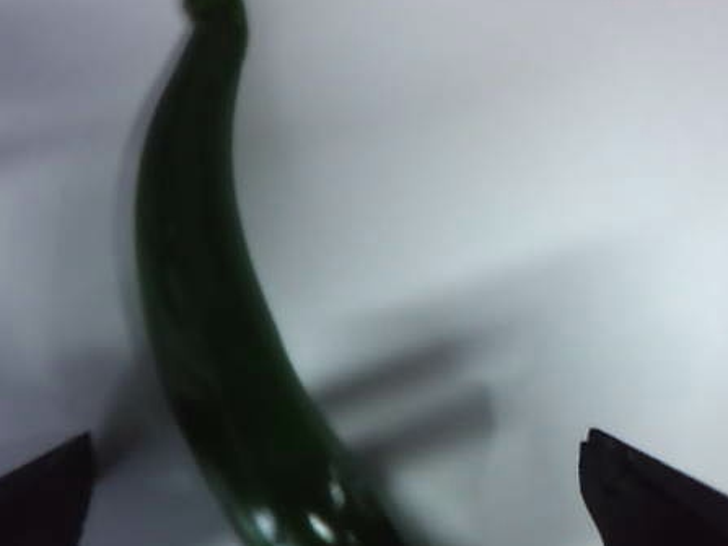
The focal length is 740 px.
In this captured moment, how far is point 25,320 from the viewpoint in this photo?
0.438 ft

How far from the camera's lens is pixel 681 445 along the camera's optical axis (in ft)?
0.561

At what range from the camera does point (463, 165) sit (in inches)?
6.22

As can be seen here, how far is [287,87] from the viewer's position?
0.146 meters

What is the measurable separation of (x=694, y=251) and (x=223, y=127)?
0.112 metres

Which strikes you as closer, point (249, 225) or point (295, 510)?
point (295, 510)

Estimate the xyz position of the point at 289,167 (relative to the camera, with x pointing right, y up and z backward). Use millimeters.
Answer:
(-15, 21, -145)

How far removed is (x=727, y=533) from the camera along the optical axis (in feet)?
0.301

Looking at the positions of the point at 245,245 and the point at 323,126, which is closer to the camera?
the point at 245,245

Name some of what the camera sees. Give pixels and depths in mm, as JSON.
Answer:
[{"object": "cucumber", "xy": [238, 375], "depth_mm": 118}]

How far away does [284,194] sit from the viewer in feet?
0.472

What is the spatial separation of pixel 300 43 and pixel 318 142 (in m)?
0.020

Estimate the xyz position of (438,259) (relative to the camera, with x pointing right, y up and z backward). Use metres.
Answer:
(0.016, 0.003, -0.155)

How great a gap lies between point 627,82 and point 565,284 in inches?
1.86

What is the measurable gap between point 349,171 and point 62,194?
2.15 inches

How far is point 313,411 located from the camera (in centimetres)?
12.3

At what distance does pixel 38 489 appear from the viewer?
104mm

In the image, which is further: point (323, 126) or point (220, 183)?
point (323, 126)
